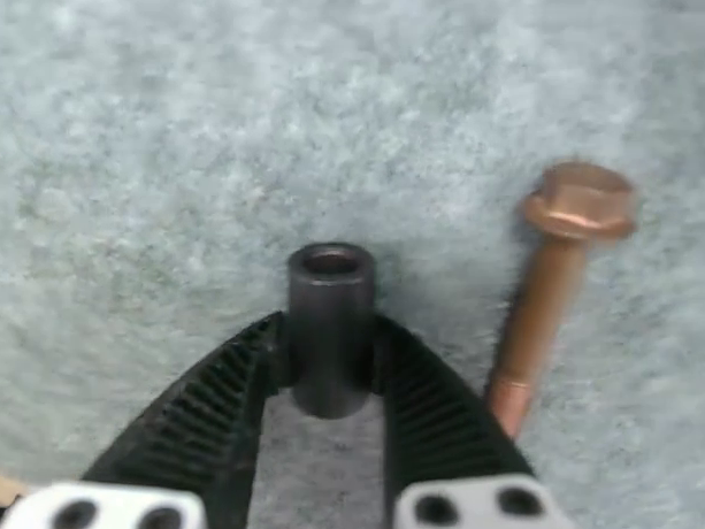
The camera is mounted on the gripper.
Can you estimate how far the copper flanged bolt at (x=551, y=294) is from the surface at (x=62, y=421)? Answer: 5 inches.
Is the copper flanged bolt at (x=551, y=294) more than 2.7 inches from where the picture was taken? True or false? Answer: True.
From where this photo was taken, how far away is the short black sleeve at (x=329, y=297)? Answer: 4 inches.
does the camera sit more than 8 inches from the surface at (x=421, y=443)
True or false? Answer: False.
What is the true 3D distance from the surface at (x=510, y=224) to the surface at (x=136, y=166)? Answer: 3 inches.
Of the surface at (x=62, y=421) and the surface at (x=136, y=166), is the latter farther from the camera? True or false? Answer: False.
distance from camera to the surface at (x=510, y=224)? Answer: 4 inches.
